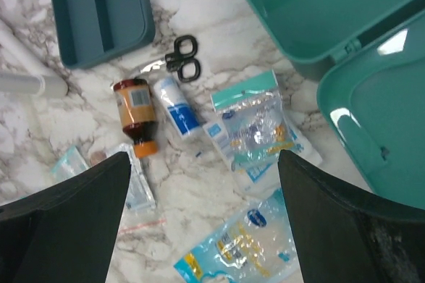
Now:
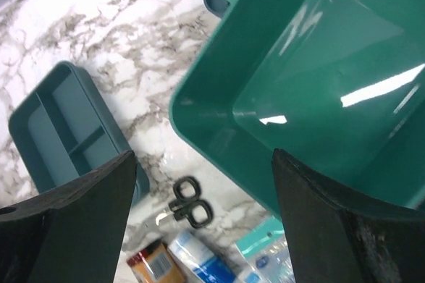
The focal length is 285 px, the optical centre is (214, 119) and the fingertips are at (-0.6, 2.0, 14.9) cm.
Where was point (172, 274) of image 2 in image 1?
[148, 109]
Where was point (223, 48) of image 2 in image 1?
out of view
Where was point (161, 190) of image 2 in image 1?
[162, 43]
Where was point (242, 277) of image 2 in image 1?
[206, 127]
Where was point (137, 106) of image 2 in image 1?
out of view
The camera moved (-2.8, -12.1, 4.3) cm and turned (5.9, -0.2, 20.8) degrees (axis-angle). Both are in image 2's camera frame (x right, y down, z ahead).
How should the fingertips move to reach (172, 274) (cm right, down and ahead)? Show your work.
Match in image 1: (148, 109)
Lens distortion: small
Corrected for the turn = (148, 109) rotated by (-5.9, 0.2, -20.8) degrees = (155, 162)
Disparity in y = 162 − 274 = -112 px
Pixels from centre = 162 − 119 = 43 px
Depth = (focal length × move down − pixels from centre × move ahead) / disparity = (285 × (-12.1) − 43 × 4.3) / (-112) = (-3448.5 − 184.9) / (-112) = -3633.4 / (-112) = 32.4 cm
Right of the camera ≈ -4.9 cm
Down from the camera ≈ 17.8 cm
From the fingertips = (right, down, depth) − fingertips = (-4.9, 17.8, 32.4) − (-0.6, 2.0, 14.9) = (-4.3, 15.8, 17.5) cm
Between the fingers? no
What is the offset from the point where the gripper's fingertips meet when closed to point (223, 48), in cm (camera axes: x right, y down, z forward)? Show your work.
Match in image 1: out of view, so can't triangulate
Depth by eye ≈ 21.3 cm
Right of the camera = (x − centre x) × depth / focal length = (223 − 214) × 21.3 / 285 = 0.7 cm
Down from the camera = (y − centre y) × depth / focal length = (48 − 119) × 21.3 / 285 = -5.3 cm
From the fingertips = (right, down, depth) − fingertips = (0.7, -5.3, 21.3) − (-0.6, 2.0, 14.9) = (1.3, -7.3, 6.4) cm
Between the fingers? no
